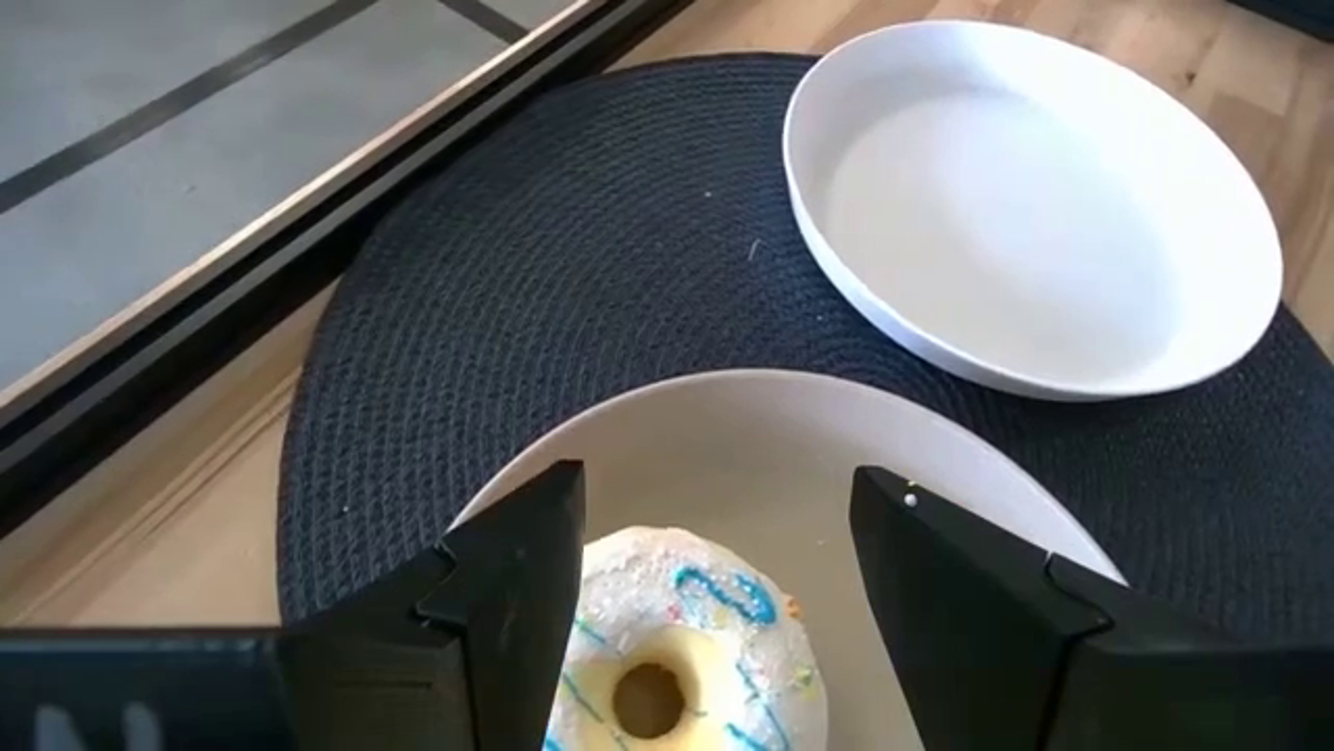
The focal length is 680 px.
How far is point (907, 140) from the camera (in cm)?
30.0
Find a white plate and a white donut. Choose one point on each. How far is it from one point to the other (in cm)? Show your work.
White plate: pixel (1034, 220), depth ≈ 28.3 cm
White donut: pixel (682, 616), depth ≈ 16.2 cm
Offset in the image plane ≈ 19.5 cm
Depth offset = 28.3 − 16.2 = 12.1 cm
Distance = √(offset in the image plane² + depth offset²) = √(19.5² + 12.1²) = 22.9 cm
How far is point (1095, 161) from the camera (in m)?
0.30
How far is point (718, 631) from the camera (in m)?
0.16
